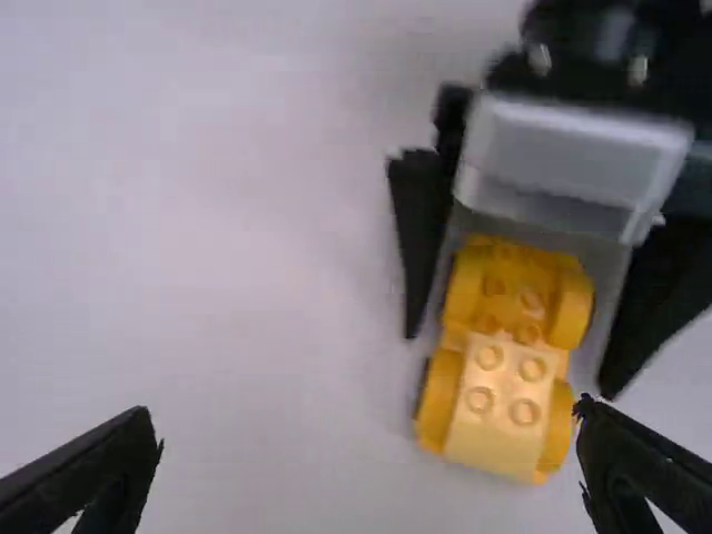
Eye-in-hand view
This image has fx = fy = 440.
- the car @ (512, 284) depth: 187 millimeters
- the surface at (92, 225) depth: 240 millimeters
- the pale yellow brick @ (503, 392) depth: 158 millimeters
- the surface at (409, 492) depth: 185 millimeters
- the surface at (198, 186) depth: 241 millimeters
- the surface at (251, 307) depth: 217 millimeters
